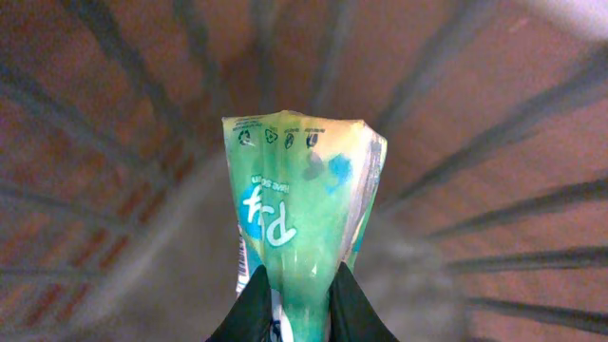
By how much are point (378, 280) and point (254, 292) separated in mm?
161

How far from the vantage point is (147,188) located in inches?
7.89

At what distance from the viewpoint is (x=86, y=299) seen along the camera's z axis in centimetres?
19.1

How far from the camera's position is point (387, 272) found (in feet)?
0.72

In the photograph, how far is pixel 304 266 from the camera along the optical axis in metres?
0.08

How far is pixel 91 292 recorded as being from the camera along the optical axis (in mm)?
192

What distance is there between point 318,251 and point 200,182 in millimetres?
165

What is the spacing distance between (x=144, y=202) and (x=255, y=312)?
16.5cm

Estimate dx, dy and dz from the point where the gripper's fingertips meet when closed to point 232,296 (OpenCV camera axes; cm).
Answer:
(-5.0, 5.2, 11.6)

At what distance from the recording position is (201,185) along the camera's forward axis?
224 mm

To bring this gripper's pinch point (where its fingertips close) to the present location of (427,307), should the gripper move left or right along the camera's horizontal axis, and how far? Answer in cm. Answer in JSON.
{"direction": "right", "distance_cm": 8.6}

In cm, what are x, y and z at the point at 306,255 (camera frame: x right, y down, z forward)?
(0.0, 2.2, 8.0)

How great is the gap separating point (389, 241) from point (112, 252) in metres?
0.19

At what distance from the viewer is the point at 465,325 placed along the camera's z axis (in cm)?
20.3

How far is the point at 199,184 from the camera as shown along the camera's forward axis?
22.4cm

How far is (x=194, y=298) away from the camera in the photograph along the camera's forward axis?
0.21 metres

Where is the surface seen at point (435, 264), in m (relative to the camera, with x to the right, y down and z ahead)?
(0.093, 0.066, 0.219)

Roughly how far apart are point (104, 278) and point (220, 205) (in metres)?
0.09

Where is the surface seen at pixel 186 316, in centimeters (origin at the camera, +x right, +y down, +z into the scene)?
(-8.0, 9.8, 20.6)

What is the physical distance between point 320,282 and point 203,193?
16.5 cm

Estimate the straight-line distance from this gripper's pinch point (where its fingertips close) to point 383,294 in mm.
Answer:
140
